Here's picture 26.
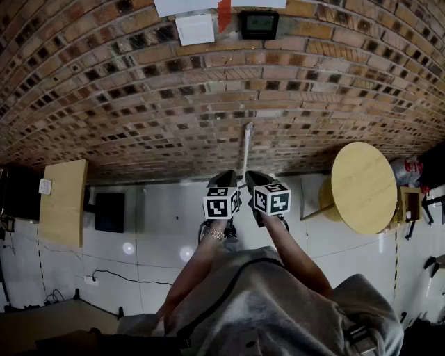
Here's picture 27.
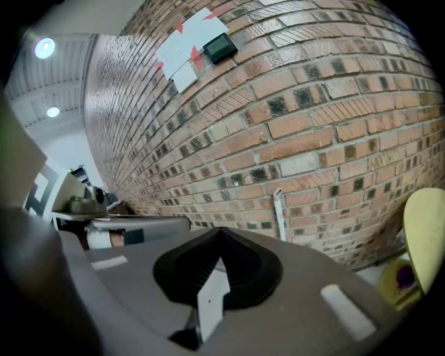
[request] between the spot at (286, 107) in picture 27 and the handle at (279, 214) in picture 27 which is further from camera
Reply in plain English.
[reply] The handle at (279, 214) in picture 27, by depth.
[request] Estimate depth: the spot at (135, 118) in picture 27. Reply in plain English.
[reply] 48.0 centimeters or so.
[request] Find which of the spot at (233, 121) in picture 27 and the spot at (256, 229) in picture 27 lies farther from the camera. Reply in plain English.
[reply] I'd go with the spot at (256, 229) in picture 27.
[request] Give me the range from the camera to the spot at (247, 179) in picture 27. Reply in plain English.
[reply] 36.6 centimeters, roughly.
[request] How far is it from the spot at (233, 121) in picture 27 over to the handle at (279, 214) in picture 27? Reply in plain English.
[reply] ~37.0 centimeters
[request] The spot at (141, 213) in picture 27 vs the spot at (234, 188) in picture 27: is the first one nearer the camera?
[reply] no
